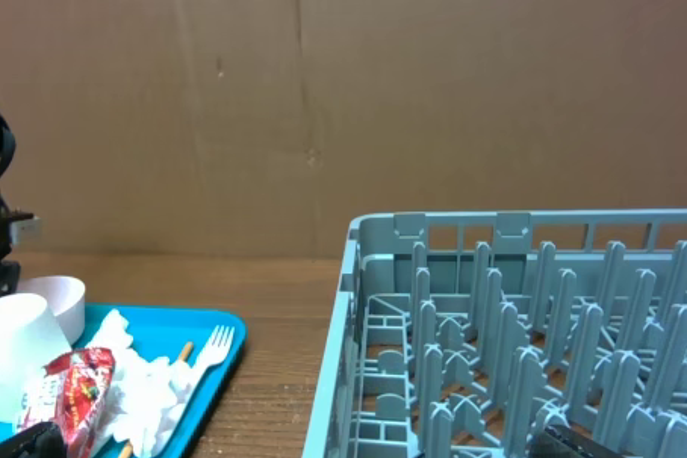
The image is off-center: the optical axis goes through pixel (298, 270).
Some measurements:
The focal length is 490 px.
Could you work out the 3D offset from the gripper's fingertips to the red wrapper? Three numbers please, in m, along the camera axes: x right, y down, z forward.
[-0.166, 0.058, 0.255]
